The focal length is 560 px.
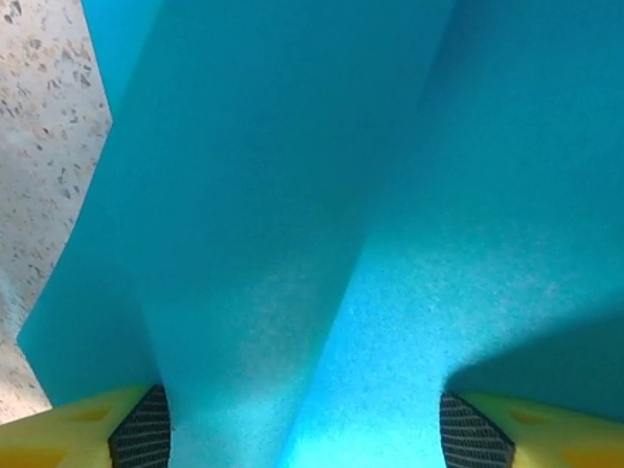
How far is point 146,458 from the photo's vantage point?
8.4 centimetres

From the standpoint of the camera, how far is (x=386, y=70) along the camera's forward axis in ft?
0.21

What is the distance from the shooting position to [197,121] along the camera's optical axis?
0.07 meters

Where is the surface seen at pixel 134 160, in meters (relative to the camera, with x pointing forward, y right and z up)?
(0.080, -0.026, 0.011)

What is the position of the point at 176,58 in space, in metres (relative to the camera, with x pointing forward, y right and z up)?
(0.073, -0.018, 0.024)

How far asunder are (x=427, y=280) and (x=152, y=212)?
1.63 inches

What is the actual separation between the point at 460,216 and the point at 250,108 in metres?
0.03

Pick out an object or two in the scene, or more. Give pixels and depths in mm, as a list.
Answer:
- sheet (414,143): 70 mm

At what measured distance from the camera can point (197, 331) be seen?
9.2 centimetres

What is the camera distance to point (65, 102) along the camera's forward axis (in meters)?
0.11

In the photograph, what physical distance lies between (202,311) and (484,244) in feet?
0.15

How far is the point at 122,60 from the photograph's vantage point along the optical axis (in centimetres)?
9.0

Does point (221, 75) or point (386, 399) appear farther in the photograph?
point (386, 399)

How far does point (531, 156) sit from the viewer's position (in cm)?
6.4

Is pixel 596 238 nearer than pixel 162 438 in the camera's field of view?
Yes

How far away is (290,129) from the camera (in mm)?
73
